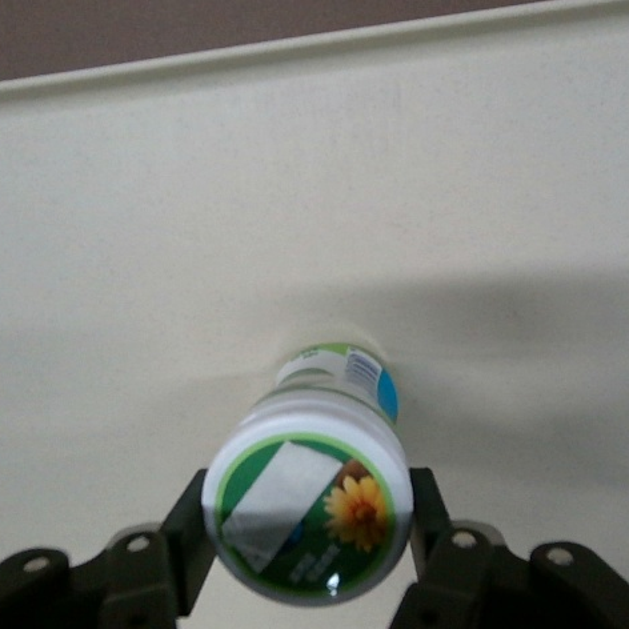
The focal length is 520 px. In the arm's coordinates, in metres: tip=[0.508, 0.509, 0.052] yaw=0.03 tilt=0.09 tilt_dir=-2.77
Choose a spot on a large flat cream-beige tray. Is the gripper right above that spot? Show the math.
Large flat cream-beige tray: pixel (557, 175)
Spot straight below the gripper: (316, 486)
Error right in the image: about 0.084 m
Error up in the image: about 0.095 m
Image right, in the arm's axes = (cos(yaw), sin(yaw)) = (cos(0.03), sin(0.03)) = (1.000, 0.030)
Image up, in the arm's axes = (-sin(yaw), cos(yaw)) = (-0.030, 1.000)
Move = error right * image right + error up * image up = 0.084 * (1.000, 0.030) + 0.095 * (-0.030, 1.000) = (0.081, 0.098) m
Target = tip + move = (0.508, 0.509) + (0.081, 0.098) = (0.589, 0.607) m
Length of the move = sqrt(0.081^2 + 0.098^2) = 0.127 m
Lined up (within 0.02 m)? 0.127 >= 0.02, so no
